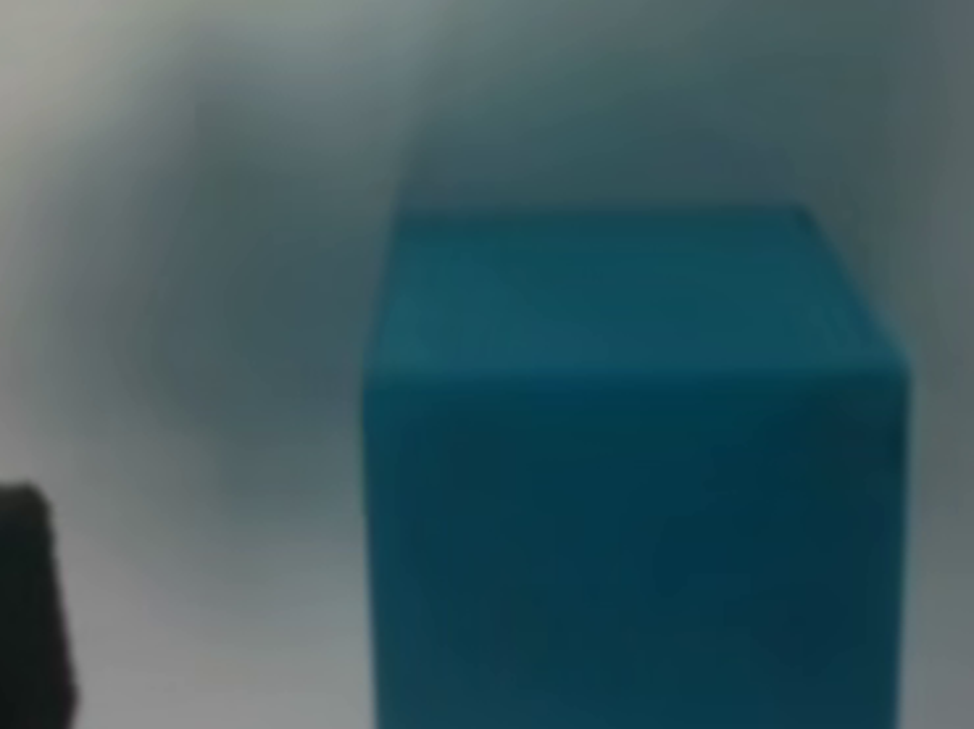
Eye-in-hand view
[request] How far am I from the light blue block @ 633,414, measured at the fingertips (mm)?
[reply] 11 mm
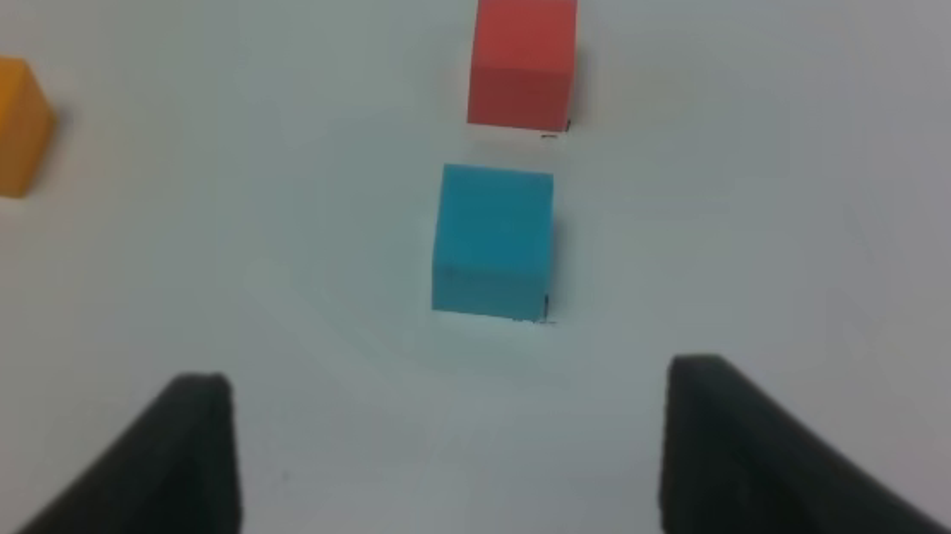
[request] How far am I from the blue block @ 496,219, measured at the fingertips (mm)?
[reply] 255 mm
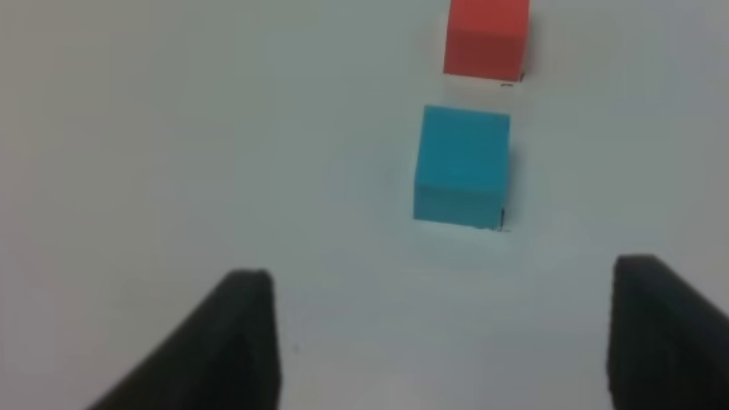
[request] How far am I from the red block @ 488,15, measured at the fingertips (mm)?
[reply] 304 mm
